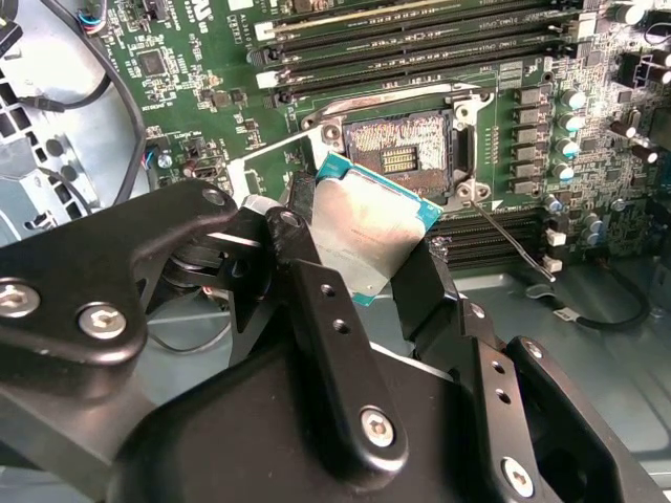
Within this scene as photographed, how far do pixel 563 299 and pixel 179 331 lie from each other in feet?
0.82

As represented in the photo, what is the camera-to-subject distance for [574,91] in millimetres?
212

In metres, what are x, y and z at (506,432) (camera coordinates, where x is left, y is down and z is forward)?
(-0.031, 0.033, 0.075)

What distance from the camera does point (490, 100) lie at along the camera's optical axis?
0.714 feet

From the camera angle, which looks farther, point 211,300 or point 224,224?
point 211,300

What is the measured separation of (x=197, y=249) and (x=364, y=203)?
58 millimetres

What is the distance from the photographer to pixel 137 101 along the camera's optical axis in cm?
22.2

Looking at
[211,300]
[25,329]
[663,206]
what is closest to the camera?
[25,329]

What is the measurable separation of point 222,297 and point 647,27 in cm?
28.5

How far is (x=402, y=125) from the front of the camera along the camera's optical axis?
0.23 m

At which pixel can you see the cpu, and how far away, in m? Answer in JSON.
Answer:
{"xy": [362, 236], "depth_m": 0.146}

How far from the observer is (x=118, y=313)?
0.06 metres

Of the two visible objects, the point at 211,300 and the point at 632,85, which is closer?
the point at 632,85

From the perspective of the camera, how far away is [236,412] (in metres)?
0.06

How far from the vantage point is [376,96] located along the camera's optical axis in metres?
0.22

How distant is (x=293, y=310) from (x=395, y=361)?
2.4cm

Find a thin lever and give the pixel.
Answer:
[511,241]

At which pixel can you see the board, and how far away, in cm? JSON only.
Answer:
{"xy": [211, 63], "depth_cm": 21.2}

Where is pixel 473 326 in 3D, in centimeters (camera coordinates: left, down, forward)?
(-3.7, 2.0, 10.9)

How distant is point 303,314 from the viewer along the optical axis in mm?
81
